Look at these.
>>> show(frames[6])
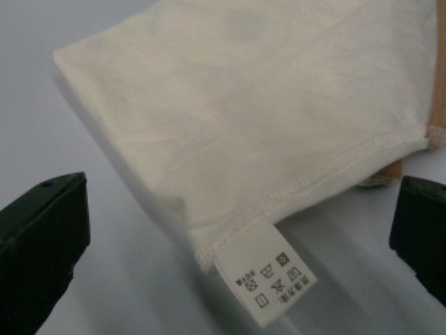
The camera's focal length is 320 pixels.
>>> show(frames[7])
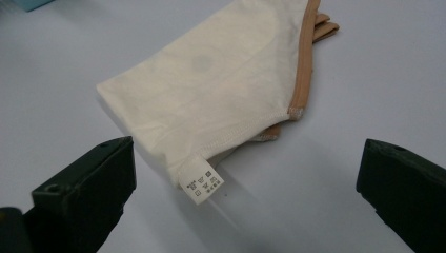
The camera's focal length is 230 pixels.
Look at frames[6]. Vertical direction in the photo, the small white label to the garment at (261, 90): up.
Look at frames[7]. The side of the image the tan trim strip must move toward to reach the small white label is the left.
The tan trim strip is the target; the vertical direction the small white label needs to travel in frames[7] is up.
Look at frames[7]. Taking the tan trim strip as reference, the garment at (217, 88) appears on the left side in the photo.
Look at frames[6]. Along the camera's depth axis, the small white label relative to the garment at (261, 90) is closer.
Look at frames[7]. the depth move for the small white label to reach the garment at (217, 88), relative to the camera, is farther
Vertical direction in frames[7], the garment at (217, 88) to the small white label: down.
